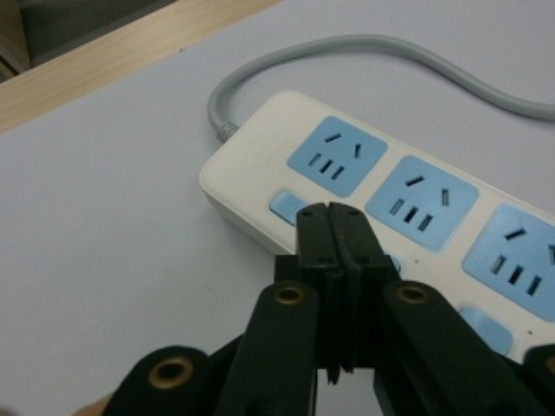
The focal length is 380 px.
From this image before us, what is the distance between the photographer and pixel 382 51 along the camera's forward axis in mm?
232

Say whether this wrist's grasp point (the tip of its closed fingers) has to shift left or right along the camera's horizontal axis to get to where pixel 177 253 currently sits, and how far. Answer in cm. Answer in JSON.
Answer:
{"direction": "left", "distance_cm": 6.6}

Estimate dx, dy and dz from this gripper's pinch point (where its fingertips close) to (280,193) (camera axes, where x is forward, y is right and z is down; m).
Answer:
(0.050, -0.014, -0.014)

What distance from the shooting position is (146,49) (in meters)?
0.317

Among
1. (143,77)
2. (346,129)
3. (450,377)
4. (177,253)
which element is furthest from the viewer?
(143,77)

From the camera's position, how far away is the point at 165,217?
0.205 meters

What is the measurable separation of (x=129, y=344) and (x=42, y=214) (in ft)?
0.333

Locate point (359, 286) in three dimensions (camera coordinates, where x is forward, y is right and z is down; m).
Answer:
(0.075, 0.017, 0.016)

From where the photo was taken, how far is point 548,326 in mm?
118

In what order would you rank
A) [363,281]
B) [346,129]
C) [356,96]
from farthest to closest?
1. [356,96]
2. [346,129]
3. [363,281]

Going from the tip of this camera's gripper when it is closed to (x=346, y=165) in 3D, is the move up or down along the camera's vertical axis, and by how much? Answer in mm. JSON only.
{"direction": "up", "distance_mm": 26}

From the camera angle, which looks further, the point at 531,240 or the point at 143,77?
the point at 143,77

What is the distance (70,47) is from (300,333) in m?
1.729

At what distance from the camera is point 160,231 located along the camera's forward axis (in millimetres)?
201

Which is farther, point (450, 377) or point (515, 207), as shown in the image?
point (515, 207)

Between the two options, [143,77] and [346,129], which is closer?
[346,129]

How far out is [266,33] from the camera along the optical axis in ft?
0.861

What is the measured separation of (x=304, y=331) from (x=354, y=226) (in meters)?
0.040

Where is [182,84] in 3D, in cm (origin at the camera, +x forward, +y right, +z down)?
(25.4, -6.3, -8.3)

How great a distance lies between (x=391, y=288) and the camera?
2.83 inches

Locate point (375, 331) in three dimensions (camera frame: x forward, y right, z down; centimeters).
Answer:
(7.5, 2.0, 2.5)

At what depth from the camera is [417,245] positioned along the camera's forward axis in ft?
0.458

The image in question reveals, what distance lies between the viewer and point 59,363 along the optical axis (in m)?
0.177

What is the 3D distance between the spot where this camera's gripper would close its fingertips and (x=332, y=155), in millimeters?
63

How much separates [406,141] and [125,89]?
0.190 m

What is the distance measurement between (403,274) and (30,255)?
0.195 m

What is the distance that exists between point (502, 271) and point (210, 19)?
294 mm
